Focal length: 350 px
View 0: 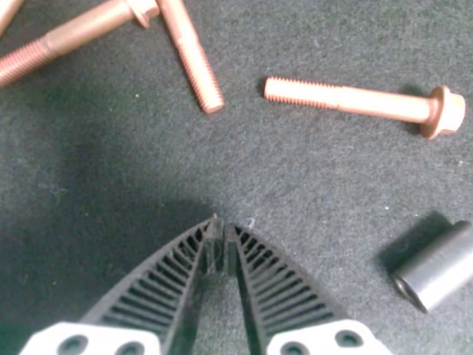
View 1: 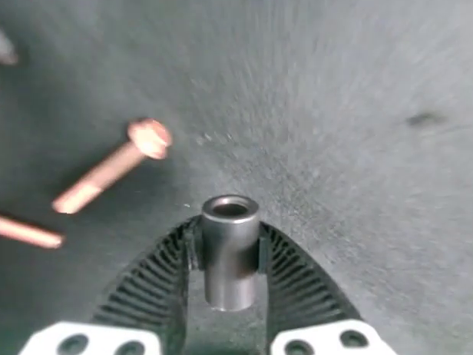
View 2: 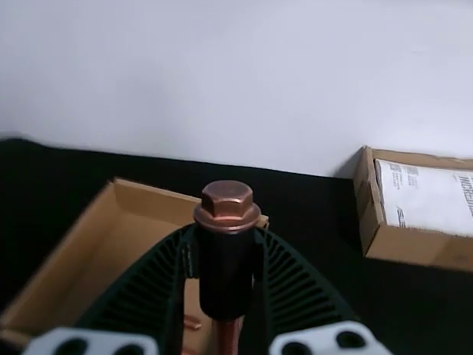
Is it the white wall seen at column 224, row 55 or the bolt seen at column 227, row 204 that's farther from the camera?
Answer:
the white wall
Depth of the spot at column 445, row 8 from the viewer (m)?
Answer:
0.281 m
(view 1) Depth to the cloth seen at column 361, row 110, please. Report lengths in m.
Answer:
0.176 m
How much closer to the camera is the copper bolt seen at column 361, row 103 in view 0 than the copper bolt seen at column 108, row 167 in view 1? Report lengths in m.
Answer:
0.045 m
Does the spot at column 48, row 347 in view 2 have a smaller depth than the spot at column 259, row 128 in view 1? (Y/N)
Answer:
Y
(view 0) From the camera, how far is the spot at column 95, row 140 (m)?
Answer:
0.152 m
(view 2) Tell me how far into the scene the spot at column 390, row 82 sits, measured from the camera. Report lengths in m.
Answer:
0.325 m
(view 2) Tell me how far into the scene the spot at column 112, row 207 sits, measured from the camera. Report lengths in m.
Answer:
0.336 m
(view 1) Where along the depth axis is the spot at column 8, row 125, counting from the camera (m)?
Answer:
0.190 m
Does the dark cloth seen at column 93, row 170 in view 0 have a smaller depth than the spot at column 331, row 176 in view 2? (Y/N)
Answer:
Y
